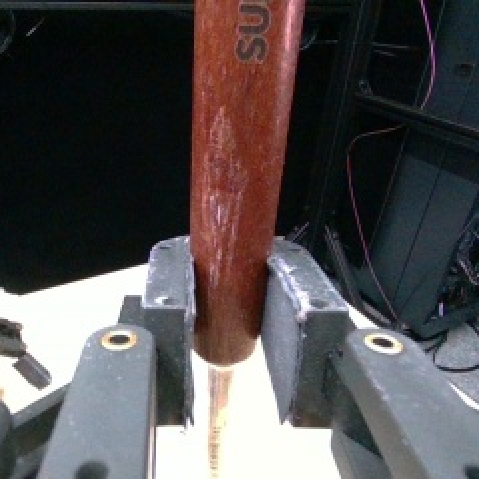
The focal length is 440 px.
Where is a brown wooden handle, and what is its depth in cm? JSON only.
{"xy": [246, 28], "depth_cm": 6.9}
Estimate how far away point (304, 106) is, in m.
1.338
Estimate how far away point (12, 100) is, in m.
0.964
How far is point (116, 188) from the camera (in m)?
1.183
